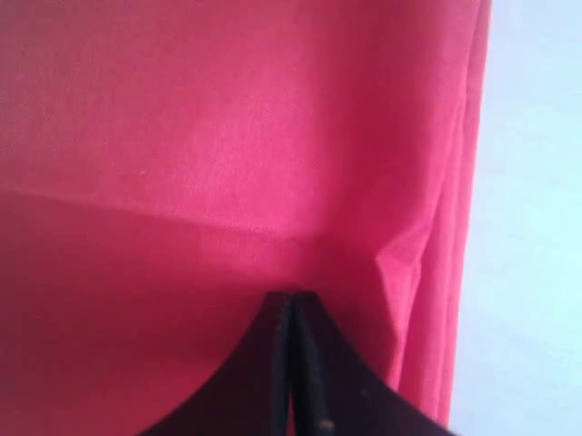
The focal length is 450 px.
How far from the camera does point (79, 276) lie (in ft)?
0.387

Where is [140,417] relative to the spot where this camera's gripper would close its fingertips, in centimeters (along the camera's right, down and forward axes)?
(-4.1, 2.4, 0.1)

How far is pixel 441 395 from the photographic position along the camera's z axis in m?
0.122

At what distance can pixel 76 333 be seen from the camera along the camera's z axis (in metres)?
0.119

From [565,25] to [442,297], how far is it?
0.253 feet

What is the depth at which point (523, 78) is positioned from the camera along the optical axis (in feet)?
0.385

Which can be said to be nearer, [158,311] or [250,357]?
[250,357]

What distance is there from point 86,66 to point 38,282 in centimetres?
5.7

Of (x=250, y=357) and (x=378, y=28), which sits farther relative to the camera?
(x=378, y=28)

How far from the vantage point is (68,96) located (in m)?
0.115

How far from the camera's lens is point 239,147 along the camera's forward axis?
11.7cm

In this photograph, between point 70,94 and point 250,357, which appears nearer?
point 250,357

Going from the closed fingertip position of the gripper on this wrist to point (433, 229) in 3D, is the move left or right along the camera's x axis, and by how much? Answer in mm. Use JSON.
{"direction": "right", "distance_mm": 36}

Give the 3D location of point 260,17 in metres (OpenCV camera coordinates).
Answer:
(-0.007, -0.047, 0.115)

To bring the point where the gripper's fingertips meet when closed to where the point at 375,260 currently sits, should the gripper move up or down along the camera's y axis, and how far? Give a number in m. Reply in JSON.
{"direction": "up", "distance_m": 0.018}

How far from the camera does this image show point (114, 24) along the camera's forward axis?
0.114 metres

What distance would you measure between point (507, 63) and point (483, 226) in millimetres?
43

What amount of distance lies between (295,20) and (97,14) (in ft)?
0.163

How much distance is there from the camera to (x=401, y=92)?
0.116 meters

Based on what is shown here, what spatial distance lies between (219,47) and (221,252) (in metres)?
0.053

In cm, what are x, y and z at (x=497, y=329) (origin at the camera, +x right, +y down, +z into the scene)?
(5.6, 3.4, 12.1)

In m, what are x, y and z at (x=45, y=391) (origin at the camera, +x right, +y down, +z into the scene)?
(-0.064, 0.051, 0.120)

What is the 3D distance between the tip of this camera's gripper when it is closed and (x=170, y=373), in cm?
3.6

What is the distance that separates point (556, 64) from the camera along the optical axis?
117 mm
